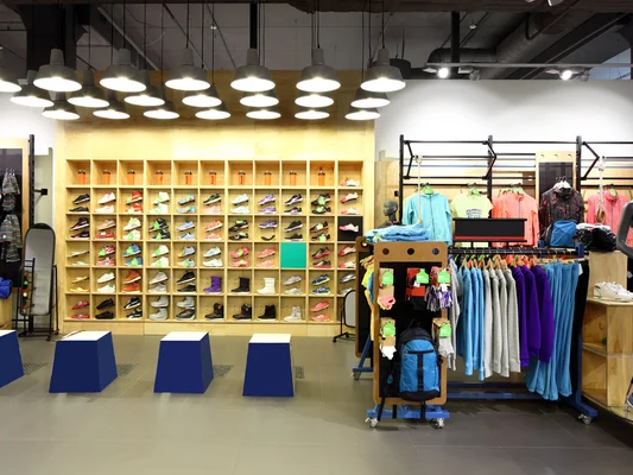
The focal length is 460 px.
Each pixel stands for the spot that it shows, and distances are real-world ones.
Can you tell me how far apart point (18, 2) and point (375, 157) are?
5.06 m

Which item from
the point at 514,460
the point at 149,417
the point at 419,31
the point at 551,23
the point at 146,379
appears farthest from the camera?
the point at 419,31

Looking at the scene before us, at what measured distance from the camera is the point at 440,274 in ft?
10.8

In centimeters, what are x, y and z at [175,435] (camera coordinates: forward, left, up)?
(321, 101, -141)

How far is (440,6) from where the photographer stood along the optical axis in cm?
544

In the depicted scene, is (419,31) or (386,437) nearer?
(386,437)

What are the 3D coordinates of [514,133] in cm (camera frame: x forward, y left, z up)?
(690, -295, 155)

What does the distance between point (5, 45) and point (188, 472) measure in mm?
9517

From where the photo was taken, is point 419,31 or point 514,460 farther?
point 419,31

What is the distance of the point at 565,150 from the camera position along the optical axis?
21.9 feet

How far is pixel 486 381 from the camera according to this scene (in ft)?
13.7

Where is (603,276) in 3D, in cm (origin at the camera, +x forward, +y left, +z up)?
(371, -229, -31)

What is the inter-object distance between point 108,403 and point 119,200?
12.2 ft

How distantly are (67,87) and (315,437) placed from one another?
3808 mm

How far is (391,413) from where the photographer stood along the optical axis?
3523mm

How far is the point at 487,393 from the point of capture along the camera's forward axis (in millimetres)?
3945

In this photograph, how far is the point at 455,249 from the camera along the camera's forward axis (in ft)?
12.2

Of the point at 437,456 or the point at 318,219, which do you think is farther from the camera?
the point at 318,219

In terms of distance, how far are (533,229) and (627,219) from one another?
296cm

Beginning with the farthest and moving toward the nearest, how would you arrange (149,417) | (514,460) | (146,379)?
(146,379)
(149,417)
(514,460)

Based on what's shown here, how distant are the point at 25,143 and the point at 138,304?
2818 millimetres

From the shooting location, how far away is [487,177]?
255 inches

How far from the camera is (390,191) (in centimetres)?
671
